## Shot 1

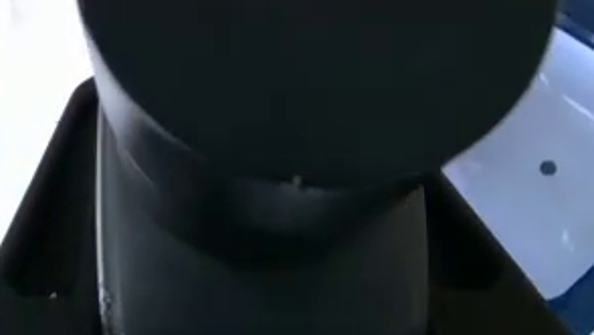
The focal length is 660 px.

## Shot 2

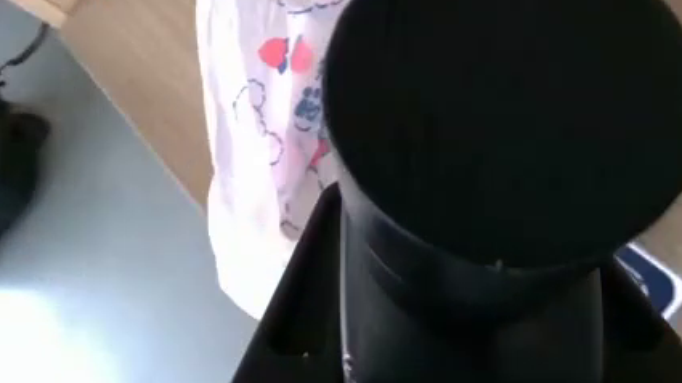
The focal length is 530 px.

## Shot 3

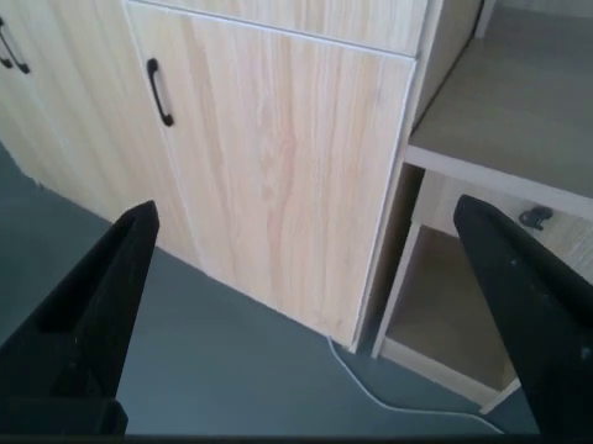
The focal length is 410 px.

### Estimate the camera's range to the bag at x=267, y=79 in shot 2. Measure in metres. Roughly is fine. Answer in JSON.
{"estimate_m": 0.42}

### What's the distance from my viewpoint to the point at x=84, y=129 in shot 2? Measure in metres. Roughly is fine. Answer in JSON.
{"estimate_m": 1.67}

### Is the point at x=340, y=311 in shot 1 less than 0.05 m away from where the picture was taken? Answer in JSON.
{"estimate": false}

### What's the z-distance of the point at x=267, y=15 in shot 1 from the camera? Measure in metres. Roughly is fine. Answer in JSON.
{"estimate_m": 0.05}

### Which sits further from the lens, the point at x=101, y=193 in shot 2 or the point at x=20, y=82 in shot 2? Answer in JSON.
{"estimate": "point at x=20, y=82 in shot 2"}

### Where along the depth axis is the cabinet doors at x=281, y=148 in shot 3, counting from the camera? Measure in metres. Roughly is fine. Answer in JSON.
{"estimate_m": 0.63}

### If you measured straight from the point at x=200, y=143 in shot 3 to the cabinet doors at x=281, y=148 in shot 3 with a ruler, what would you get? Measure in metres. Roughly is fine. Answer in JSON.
{"estimate_m": 0.17}

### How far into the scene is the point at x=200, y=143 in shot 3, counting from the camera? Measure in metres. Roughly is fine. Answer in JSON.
{"estimate_m": 0.71}

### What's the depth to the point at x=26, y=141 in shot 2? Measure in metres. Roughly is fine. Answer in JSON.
{"estimate_m": 1.71}

